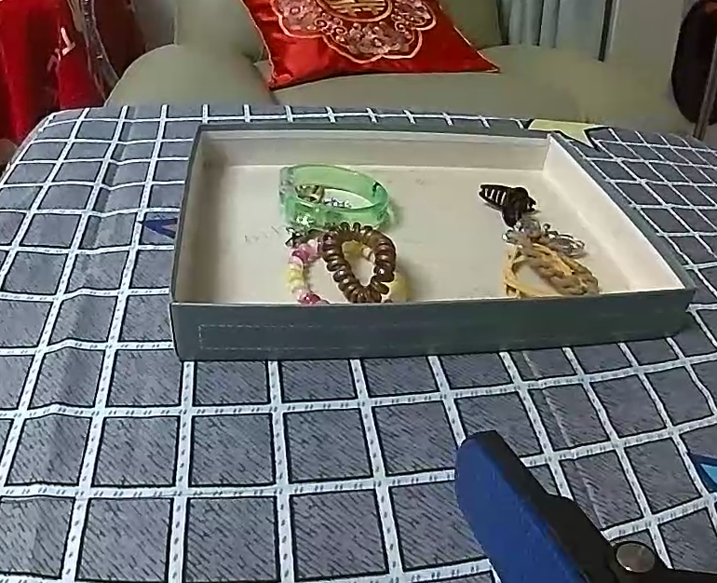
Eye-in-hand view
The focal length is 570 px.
<question>Distance from point [133, 5] to point [524, 431] in cm? Roughly is fine.</question>
<answer>The 3D distance between point [524, 431] and point [133, 5] comes to 157 centimetres.</answer>
<question>Estimate how far from the lens point [564, 266] is. In cm, please. Roughly is fine.</question>
<answer>The distance between the lens and point [564, 266] is 34 centimetres.</answer>
<question>Who's farther from the camera here, point [524, 431] or point [133, 5]?</question>
<answer>Of point [524, 431] and point [133, 5], the more remote from the camera is point [133, 5].</answer>
<question>In this picture, how far from the camera is point [491, 66] in cm? Roughly is fine.</question>
<answer>The estimated depth of point [491, 66] from the camera is 99 centimetres.</answer>
<question>Report the depth value at point [676, 407]. In cm, please. Roughly is fine.</question>
<answer>The z-distance from the camera to point [676, 407] is 27 centimetres.</answer>
<question>Estimate the real-world distance between point [676, 407] and point [278, 270]. In cm, please. Roughly is fine.</question>
<answer>The actual distance between point [676, 407] and point [278, 270] is close to 24 centimetres.</answer>
<question>the depth at point [190, 268] in cm? Roughly is fine.</question>
<answer>Point [190, 268] sits 30 centimetres from the camera.</answer>
<question>Distance of point [278, 270] from the lens in cm? Roughly is fine.</question>
<answer>From the viewpoint of this photo, point [278, 270] is 32 centimetres away.</answer>
